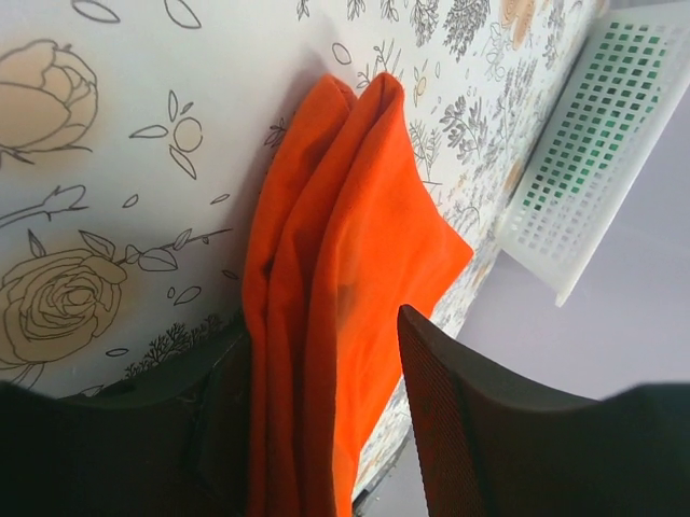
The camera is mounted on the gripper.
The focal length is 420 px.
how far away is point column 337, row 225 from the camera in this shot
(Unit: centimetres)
12.1 cm.
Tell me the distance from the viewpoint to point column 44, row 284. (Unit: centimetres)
7.9 cm.
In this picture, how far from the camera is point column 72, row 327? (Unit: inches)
3.5 in.
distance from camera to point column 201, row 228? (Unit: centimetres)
10.7 cm.
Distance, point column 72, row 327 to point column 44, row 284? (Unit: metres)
0.013 m.
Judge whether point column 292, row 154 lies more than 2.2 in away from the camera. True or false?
True.
